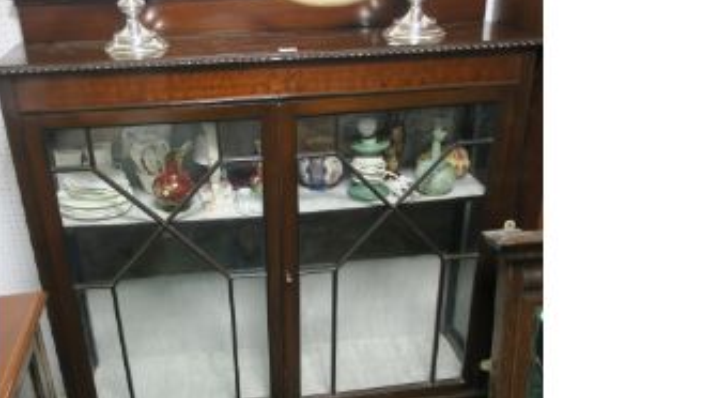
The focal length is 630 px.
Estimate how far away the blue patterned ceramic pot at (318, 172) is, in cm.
140.6
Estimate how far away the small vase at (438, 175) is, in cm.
144.7
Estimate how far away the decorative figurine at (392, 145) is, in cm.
142.5
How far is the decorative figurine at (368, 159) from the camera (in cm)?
141.8
